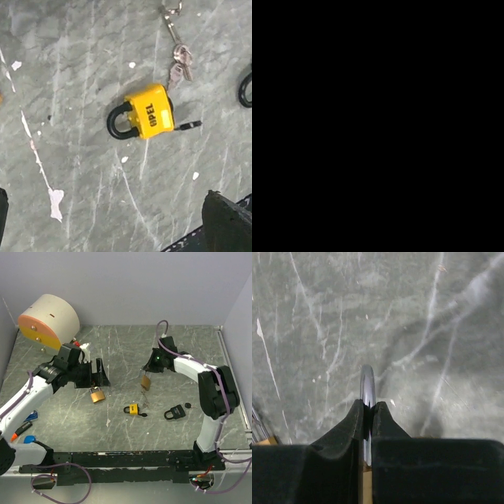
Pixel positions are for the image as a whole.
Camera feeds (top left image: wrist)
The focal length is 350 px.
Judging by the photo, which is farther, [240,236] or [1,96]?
[1,96]

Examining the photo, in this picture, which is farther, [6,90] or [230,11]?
[230,11]

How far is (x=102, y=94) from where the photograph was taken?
13.24 inches

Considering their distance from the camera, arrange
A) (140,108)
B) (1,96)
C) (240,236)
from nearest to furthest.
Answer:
(240,236), (1,96), (140,108)

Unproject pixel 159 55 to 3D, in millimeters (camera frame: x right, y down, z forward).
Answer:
(34, -71, 363)

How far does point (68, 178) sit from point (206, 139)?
18.0 centimetres

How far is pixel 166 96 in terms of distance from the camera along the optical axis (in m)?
0.34

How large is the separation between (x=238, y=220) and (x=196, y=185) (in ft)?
1.08

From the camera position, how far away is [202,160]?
424 mm

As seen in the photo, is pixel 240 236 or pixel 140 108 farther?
pixel 140 108

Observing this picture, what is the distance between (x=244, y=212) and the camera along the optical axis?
113 mm

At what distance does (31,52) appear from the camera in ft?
0.97

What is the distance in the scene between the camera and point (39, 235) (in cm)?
32.6

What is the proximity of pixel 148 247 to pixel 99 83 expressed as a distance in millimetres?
202

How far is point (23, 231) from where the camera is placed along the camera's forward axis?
1.037 feet

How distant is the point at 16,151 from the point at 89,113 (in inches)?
3.00

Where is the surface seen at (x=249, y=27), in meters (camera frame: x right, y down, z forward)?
(0.147, -0.116, 0.427)

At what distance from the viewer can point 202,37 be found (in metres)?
0.39

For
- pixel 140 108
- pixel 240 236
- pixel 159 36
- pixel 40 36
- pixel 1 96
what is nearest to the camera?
pixel 240 236

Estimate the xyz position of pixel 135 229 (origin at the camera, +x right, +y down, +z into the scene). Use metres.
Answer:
(0.010, 0.117, 0.387)

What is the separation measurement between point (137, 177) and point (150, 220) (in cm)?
6.1

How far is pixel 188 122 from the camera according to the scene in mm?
401

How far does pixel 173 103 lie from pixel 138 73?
0.187 feet
